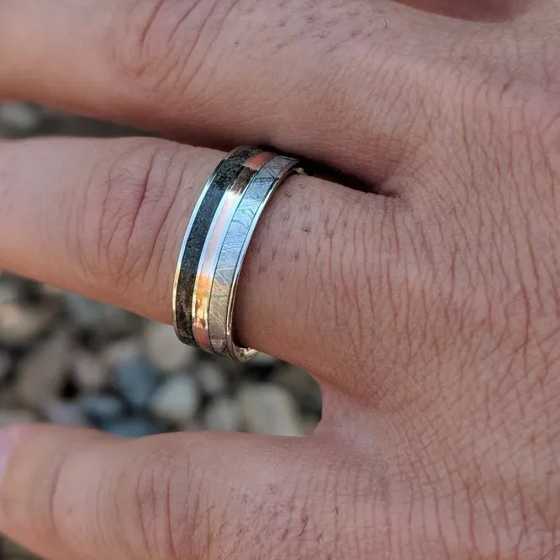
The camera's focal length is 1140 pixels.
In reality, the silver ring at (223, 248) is 0.7 centimeters wide.
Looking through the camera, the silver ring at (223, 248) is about 12.2 centimeters away.
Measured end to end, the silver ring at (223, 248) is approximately 2.2 centimeters.
